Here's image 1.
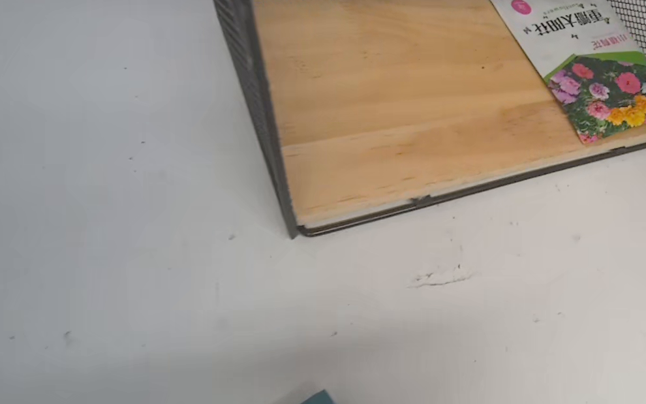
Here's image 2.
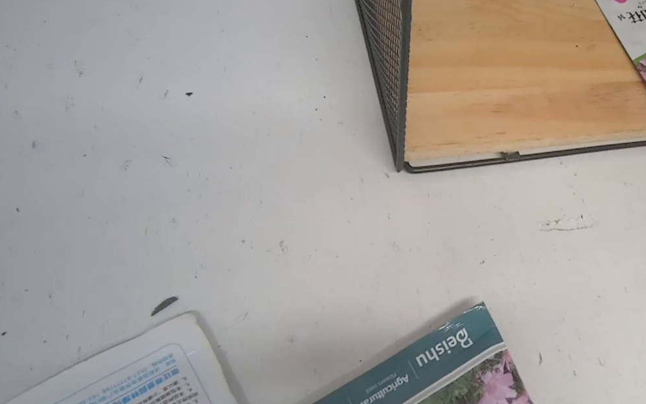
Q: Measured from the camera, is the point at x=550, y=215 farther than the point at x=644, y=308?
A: yes
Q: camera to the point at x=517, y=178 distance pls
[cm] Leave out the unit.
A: 25.2
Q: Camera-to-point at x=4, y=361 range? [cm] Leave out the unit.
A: 22.2
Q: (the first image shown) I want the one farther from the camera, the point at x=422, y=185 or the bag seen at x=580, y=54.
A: bag seen at x=580, y=54
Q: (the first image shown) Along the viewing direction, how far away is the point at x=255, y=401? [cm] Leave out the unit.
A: 19.7
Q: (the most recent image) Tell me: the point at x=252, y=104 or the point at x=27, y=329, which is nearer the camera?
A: point at x=27, y=329
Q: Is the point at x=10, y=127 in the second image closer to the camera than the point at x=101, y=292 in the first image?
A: no
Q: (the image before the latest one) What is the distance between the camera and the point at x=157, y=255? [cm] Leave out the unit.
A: 23.7
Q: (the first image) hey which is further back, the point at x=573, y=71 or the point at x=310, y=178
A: point at x=573, y=71
